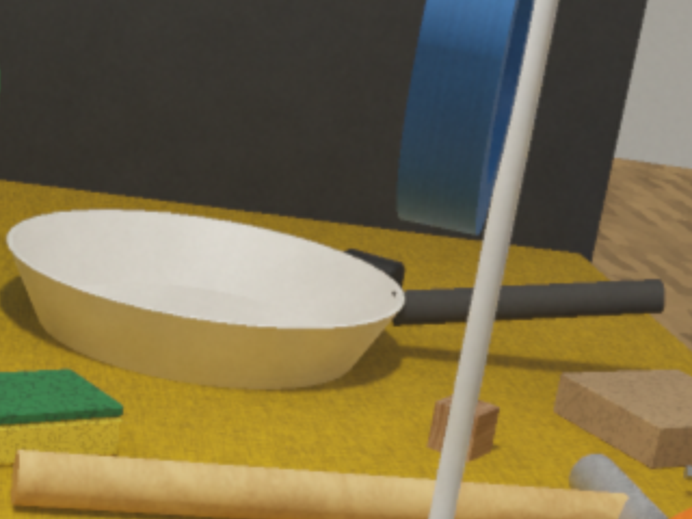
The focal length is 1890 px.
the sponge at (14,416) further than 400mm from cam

yes

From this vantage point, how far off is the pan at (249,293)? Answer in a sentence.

The estimated depth of the pan at (249,293) from the camera is 1253mm.

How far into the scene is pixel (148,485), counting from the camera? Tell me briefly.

By my estimate, pixel (148,485) is 863mm from the camera.

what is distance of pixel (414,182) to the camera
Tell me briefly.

Measured from the camera, pixel (414,182) is 548mm away.

